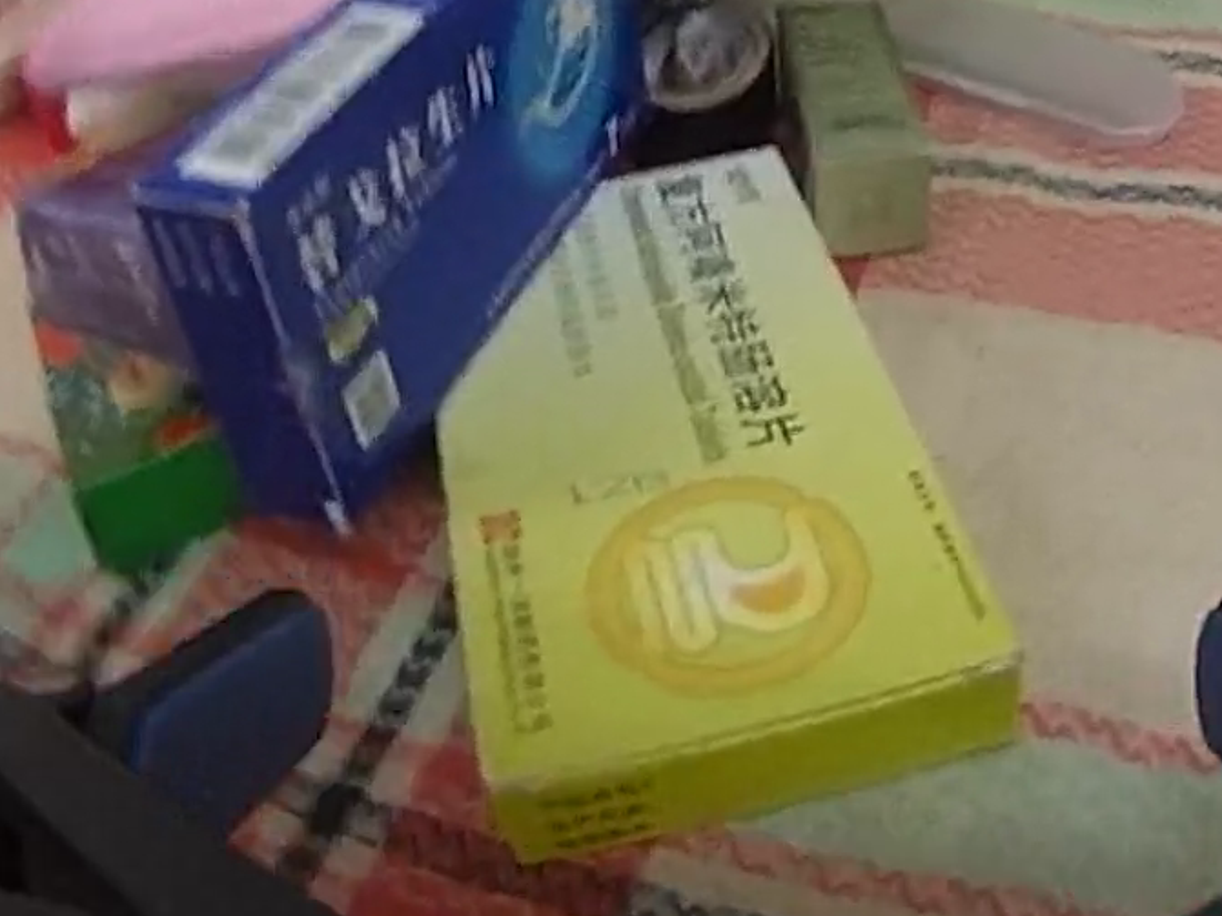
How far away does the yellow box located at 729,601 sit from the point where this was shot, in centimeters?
About 16.4cm.
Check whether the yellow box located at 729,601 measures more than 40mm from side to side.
Yes
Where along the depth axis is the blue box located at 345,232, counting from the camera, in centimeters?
16.6cm or so.
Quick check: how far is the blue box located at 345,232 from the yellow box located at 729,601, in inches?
Around 2.6in, point to point.
